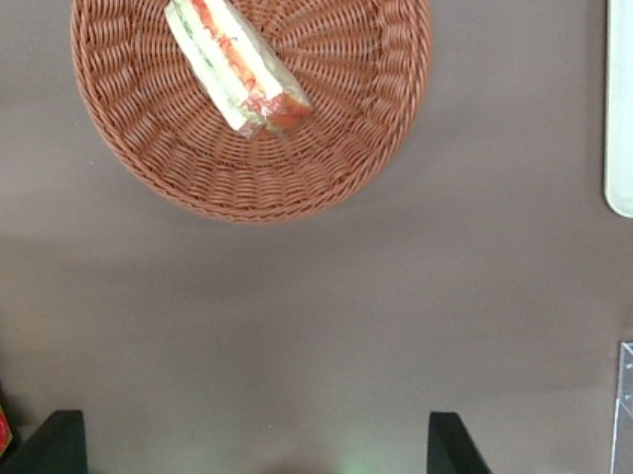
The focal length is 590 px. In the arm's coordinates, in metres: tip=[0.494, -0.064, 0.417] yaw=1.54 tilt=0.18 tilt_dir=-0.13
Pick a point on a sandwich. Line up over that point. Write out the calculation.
Sandwich: pixel (233, 53)
Going straight down, the gripper lands at: (296, 142)
Gap right in the image: about -0.044 m
Gap up in the image: about 0.085 m
Image right, in the arm's axes = (cos(yaw), sin(yaw)) = (cos(1.54), sin(1.54)) = (0.031, 1.000)
Image up, in the arm's axes = (-sin(yaw), cos(yaw)) = (-1.000, 0.031)
Move = gap right * image right + gap up * image up = -0.044 * (0.031, 1.000) + 0.085 * (-1.000, 0.031) = (-0.086, -0.041) m
New position = tip + move = (0.494, -0.064) + (-0.086, -0.041) = (0.408, -0.105) m
Distance to move = sqrt((-0.086)^2 + (-0.041)^2) = 0.095 m
Lined up before the move (within 0.02 m)? 0.095 >= 0.02, so no
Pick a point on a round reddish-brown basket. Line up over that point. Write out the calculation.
Round reddish-brown basket: pixel (121, 136)
Going straight down, the gripper lands at: (296, 142)
Gap right in the image: about -0.152 m
Gap up in the image: about 0.014 m
Image right, in the arm's axes = (cos(yaw), sin(yaw)) = (cos(1.54), sin(1.54)) = (0.031, 1.000)
Image up, in the arm's axes = (-sin(yaw), cos(yaw)) = (-1.000, 0.031)
Move = gap right * image right + gap up * image up = -0.152 * (0.031, 1.000) + 0.014 * (-1.000, 0.031) = (-0.019, -0.152) m
New position = tip + move = (0.494, -0.064) + (-0.019, -0.152) = (0.475, -0.216) m
Distance to move = sqrt((-0.019)^2 + (-0.152)^2) = 0.153 m
Lined up before the move (within 0.02 m)? 0.153 >= 0.02, so no
